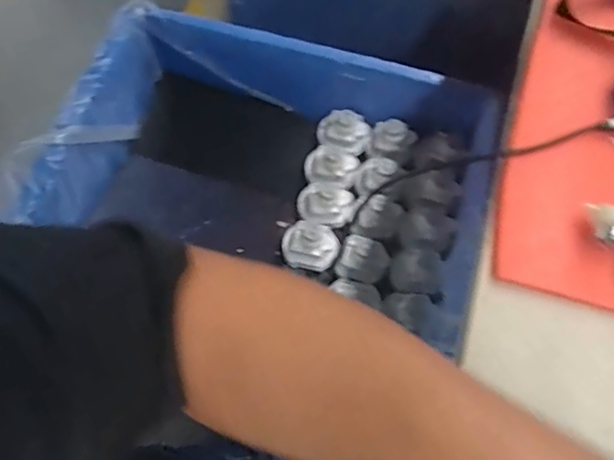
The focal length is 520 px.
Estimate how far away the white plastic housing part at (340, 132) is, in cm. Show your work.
Opposite edges: (319, 121), (370, 139)
Real span ≈ 7.9 cm
Span in the image = √((370 − 319)² + (139 − 121)²) = 54 px
Depth = focal length × real span / span in the image = 520 × 7.9 / 54 = 76.1 cm
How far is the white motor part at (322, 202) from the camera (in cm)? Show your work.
Opposite edges: (298, 196), (352, 211)
Real span ≈ 7.8 cm
Span in the image = √((352 − 298)² + (211 − 196)²) = 56 px
Depth = focal length × real span / span in the image = 520 × 7.8 / 56 = 72.4 cm
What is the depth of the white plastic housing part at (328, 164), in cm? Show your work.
Opposite edges: (303, 164), (360, 164)
Real span ≈ 8.0 cm
Span in the image = 360 − 303 = 57 px
Depth = focal length × real span / span in the image = 520 × 8.0 / 57 = 73.0 cm
